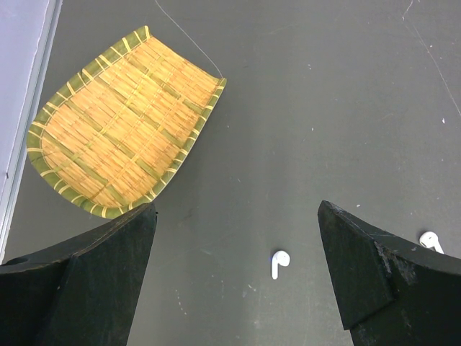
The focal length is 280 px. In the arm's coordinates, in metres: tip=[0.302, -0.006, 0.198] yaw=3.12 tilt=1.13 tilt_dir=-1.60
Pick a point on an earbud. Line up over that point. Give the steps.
Earbud: at (281, 259)
Going straight down, the gripper lands at: (234, 230)
Offset right in the picture ≈ 0.052 m
Offset up in the picture ≈ -0.032 m
Picture right, in the arm's axes = (cos(yaw), sin(yaw)) = (cos(3.12), sin(3.12)) = (-1.000, 0.022)
Picture up, in the arm's axes = (-sin(yaw), cos(yaw)) = (-0.022, -1.000)
Move = offset right × picture right + offset up × picture up = 0.052 × (-1.000, 0.022) + (-0.032) × (-0.022, -1.000) = (-0.051, 0.033) m
Goal = tip + move = (0.302, -0.006) + (-0.051, 0.033) = (0.251, 0.027) m
Length of the move = √((-0.051)² + 0.033²) = 0.061 m
Already lined up (within 0.02 m)? 0.061 ≥ 0.02, so no
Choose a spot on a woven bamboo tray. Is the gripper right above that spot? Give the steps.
Woven bamboo tray: at (114, 135)
Going straight down, the gripper lands at: (234, 230)
Offset right in the picture ≈ -0.145 m
Offset up in the picture ≈ 0.110 m
Picture right, in the arm's axes = (cos(yaw), sin(yaw)) = (cos(3.12), sin(3.12)) = (-1.000, 0.022)
Picture up, in the arm's axes = (-sin(yaw), cos(yaw)) = (-0.022, -1.000)
Move = offset right × picture right + offset up × picture up = -0.145 × (-1.000, 0.022) + 0.110 × (-0.022, -1.000) = (0.143, -0.113) m
Goal = tip + move = (0.302, -0.006) + (0.143, -0.113) = (0.445, -0.119) m
Length of the move = √(0.143² + (-0.113)²) = 0.182 m
Lined up (within 0.02 m)? 0.182 ≥ 0.02, so no
